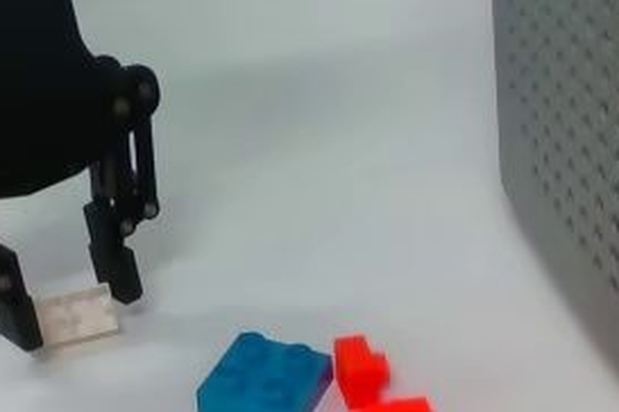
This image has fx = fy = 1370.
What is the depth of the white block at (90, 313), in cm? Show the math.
Real size ≈ 2.7 cm
Endpoints: (41, 326), (121, 306)
Apparent size = √((121 - 41)² + (326 - 306)²) = 82 px
Distance = focal length · real size / apparent size = 1370 · 2.7 / 82 = 45.1 cm
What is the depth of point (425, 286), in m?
0.458
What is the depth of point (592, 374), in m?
0.410
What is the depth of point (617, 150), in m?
0.368
